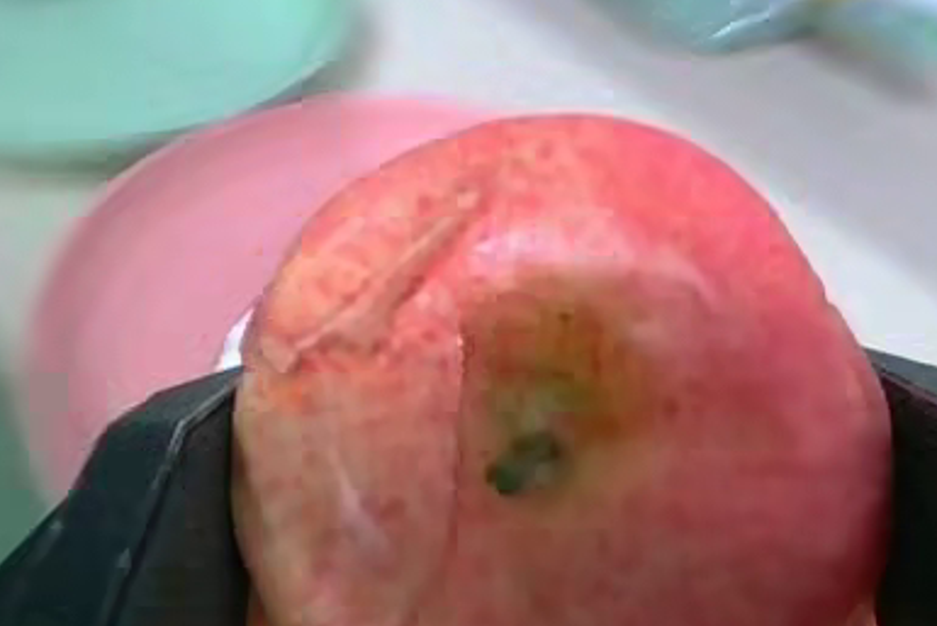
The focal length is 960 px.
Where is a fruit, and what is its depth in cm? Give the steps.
Position in the image: (563, 420)
Endpoints: (236, 463), (887, 502)
Size in the image = √((887 - 236)² + (502 - 463)²) = 652 px
Actual size ≈ 5.4 cm
Distance = focal length × actual size / size in the image = 960 × 5.4 / 652 = 8.0 cm
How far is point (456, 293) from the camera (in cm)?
7.9
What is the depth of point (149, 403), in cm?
8.5
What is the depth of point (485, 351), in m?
0.08
